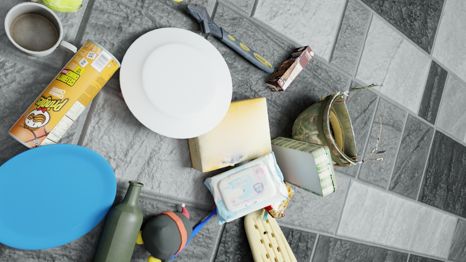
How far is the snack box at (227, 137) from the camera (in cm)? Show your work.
Edges: (188, 144), (269, 125)
True size across the line of sight ≈ 19.6 cm
Size in the image = √((269 − 188)² + (144 − 125)²) = 83 px
Focal length ≈ 330 px
Distance = focal length × true size / size in the image = 330 × 19.6 / 83 = 77.9 cm
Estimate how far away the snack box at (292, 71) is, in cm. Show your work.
Edges: (309, 46), (271, 91)
True size across the line of sight ≈ 15.6 cm
Size in the image = √((309 − 271)² + (91 − 46)²) = 59 px
Distance = focal length × true size / size in the image = 330 × 15.6 / 59 = 87.3 cm
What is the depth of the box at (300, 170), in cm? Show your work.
Edges: (271, 140), (336, 189)
True size across the line of sight ≈ 20.0 cm
Size in the image = √((336 − 271)² + (189 − 140)²) = 81 px
Distance = focal length × true size / size in the image = 330 × 20.0 / 81 = 81.5 cm
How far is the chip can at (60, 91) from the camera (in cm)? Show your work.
Edges: (107, 50), (24, 145)
True size across the line of sight ≈ 23.3 cm
Size in the image = √((107 − 24)² + (145 − 50)²) = 126 px
Distance = focal length × true size / size in the image = 330 × 23.3 / 126 = 61.0 cm
